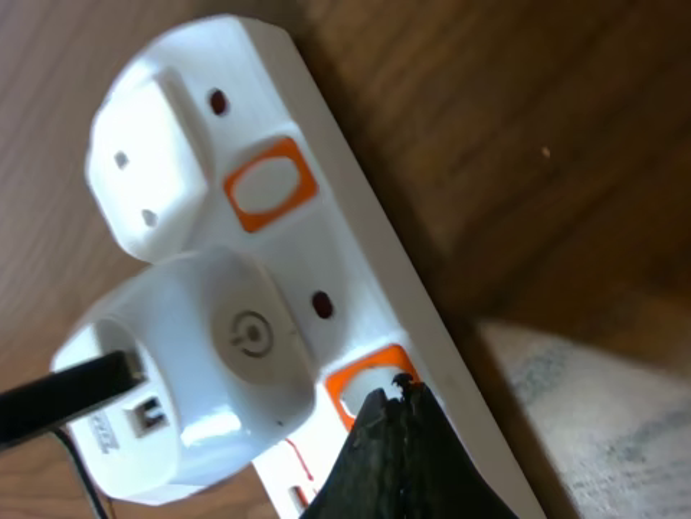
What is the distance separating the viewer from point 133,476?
0.109 metres

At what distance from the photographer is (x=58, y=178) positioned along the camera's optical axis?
224mm

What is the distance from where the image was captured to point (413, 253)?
0.408ft

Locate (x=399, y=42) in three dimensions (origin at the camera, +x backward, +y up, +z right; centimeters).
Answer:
(-11.4, 5.4, 1.3)

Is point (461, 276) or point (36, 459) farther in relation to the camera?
point (36, 459)

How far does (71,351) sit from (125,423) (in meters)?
0.024

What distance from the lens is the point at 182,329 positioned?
0.092m

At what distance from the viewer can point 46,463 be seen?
1.019 feet

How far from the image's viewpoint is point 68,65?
0.199 metres

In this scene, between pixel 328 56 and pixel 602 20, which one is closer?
pixel 602 20

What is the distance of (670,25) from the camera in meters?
0.082

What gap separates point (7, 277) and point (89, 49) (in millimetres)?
161

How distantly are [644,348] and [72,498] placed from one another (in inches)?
13.13

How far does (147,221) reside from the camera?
0.138m

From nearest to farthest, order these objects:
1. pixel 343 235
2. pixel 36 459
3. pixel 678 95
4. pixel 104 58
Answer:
pixel 678 95, pixel 343 235, pixel 104 58, pixel 36 459

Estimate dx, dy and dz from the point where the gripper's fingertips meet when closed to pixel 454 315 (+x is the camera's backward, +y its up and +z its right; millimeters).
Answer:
(-27, 20, 21)

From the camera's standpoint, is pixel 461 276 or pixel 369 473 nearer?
pixel 369 473

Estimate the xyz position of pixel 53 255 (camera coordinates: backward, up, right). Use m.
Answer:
(-0.243, 0.002, -0.144)

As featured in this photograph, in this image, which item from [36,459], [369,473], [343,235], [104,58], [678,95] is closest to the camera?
[369,473]

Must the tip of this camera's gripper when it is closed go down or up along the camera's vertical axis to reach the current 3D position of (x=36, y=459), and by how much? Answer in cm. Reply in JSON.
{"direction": "down", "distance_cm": 9.6}

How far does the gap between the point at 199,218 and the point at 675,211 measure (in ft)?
0.367

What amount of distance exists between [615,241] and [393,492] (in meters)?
0.071

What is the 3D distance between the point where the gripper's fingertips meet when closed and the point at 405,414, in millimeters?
15

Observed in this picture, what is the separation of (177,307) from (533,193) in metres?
0.079

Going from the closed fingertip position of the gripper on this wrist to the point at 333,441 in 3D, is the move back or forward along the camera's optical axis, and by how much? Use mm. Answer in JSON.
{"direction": "forward", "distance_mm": 23}

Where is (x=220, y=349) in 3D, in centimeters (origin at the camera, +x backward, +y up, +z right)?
(-9.1, -1.7, -2.3)

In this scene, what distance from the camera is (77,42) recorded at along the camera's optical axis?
0.631 feet
